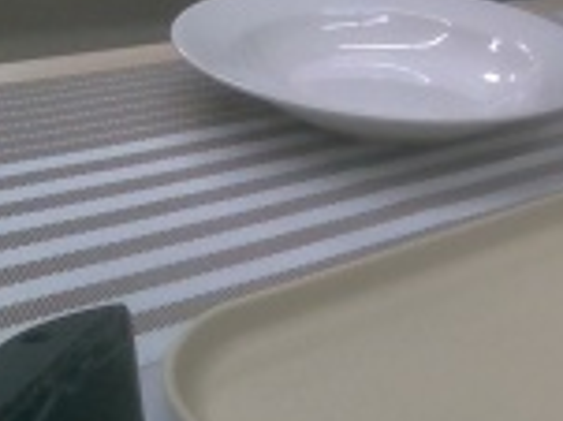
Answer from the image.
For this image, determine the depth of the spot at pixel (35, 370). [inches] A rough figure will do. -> 3 in
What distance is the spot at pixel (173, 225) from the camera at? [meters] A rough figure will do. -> 0.32 m
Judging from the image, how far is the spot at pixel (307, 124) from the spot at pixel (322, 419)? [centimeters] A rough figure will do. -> 21 cm
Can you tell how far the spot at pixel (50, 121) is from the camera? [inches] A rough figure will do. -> 16 in
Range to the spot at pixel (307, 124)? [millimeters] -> 401 mm
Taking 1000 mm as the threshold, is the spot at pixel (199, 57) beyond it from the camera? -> No
